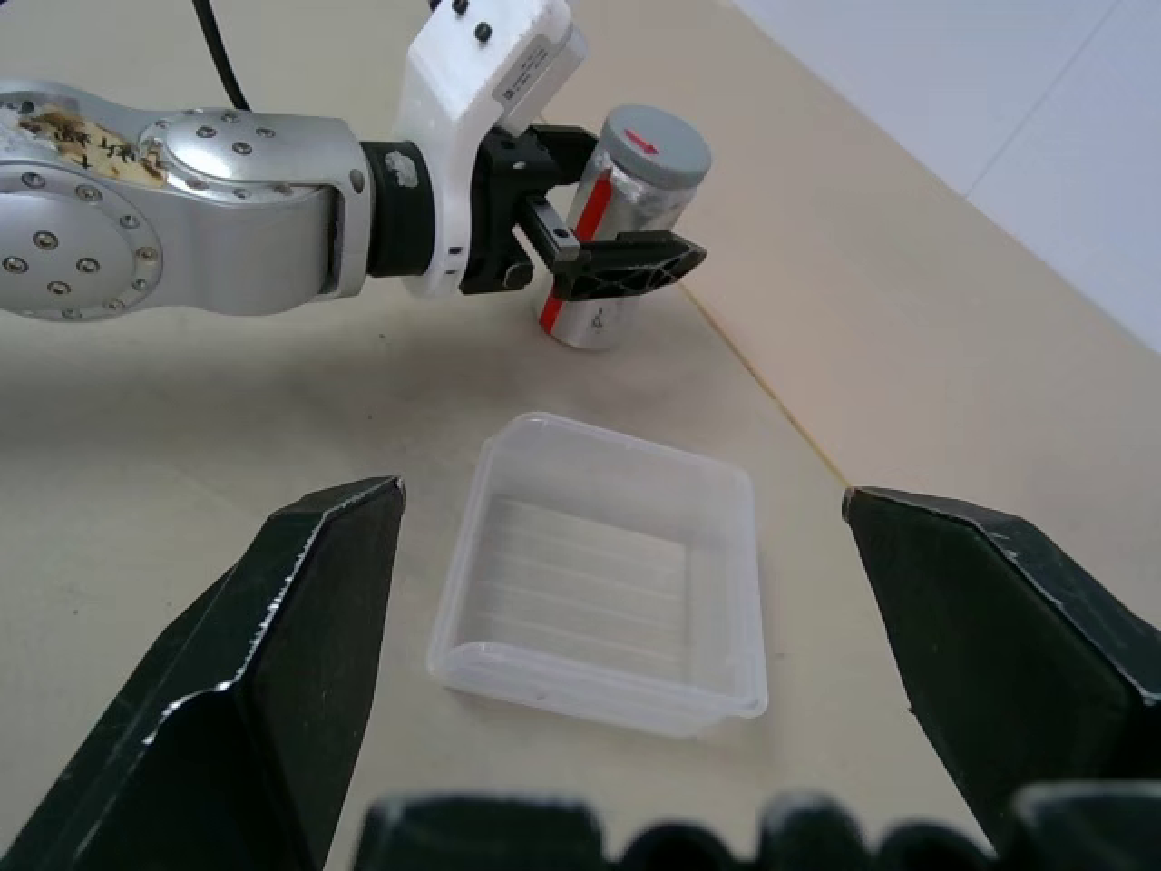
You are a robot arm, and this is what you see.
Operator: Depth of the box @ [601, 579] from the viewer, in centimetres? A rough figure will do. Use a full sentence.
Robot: Seen from the camera, the box @ [601, 579] lies at a depth of 29 centimetres.
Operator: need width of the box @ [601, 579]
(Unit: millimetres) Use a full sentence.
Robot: The box @ [601, 579] measures 120 millimetres across.
